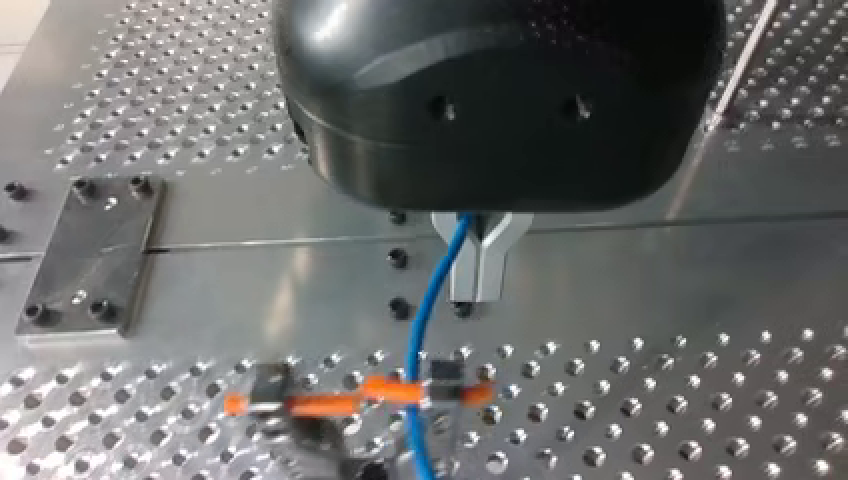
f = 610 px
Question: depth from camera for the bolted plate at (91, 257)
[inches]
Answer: Roughly 12.2 inches.

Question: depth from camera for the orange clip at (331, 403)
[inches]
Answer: Roughly 3.8 inches.

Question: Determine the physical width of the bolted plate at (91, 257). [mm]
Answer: Roughly 54 millimeters.

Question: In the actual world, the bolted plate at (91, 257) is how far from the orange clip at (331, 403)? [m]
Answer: Roughly 0.266 meters.

